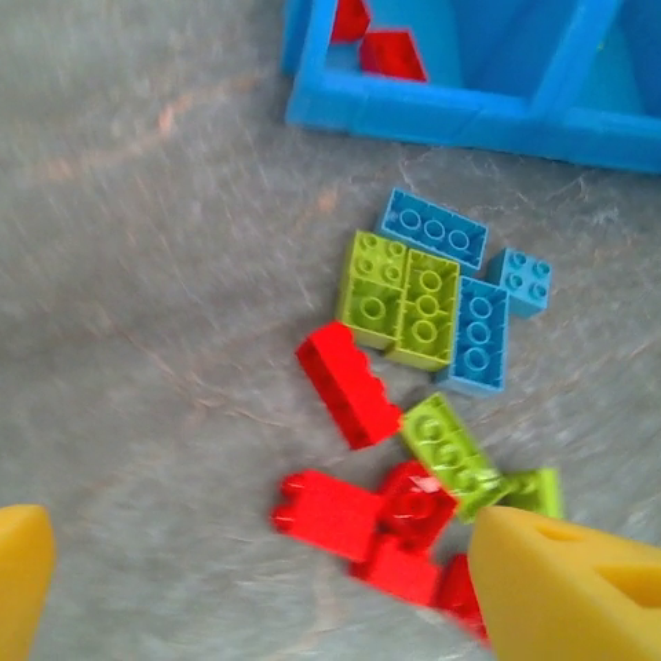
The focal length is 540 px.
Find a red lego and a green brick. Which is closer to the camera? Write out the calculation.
Red lego: at (365, 416), depth: about 26.8 cm
Green brick: at (435, 434), depth: about 29.6 cm
Comparison: 26.8 < 29.6
Closer to the camera: red lego
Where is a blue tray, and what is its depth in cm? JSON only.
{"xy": [577, 81], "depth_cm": 30.8}
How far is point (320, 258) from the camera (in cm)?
32.7
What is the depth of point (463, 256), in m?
0.329
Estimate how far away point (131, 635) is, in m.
0.247
